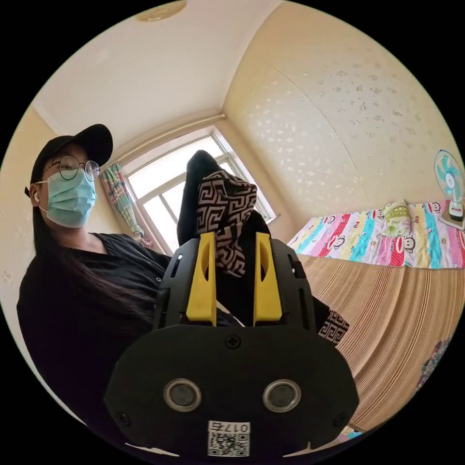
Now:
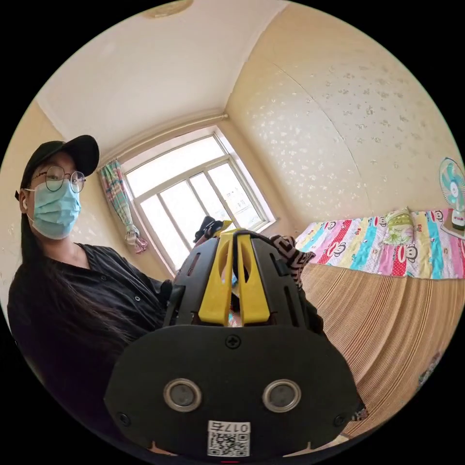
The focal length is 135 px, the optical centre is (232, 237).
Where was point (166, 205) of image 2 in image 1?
[168, 205]
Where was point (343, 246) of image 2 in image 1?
[342, 239]
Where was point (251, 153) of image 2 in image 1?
[249, 151]
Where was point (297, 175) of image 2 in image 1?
[295, 171]
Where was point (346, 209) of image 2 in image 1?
[344, 204]
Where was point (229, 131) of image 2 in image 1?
[227, 130]
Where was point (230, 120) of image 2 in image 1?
[228, 120]
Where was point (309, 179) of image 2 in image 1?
[307, 175]
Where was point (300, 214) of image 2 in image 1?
[299, 209]
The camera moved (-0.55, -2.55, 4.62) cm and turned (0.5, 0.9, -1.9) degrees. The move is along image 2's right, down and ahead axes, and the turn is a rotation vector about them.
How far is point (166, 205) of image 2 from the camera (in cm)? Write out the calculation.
Match in image 1: (168, 205)
Lens distortion: too large to triangulate
Depth by eye ≈ 201.5 cm
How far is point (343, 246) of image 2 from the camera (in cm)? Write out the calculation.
Match in image 1: (342, 239)
Lens distortion: too large to triangulate
Depth by eye ≈ 102.6 cm
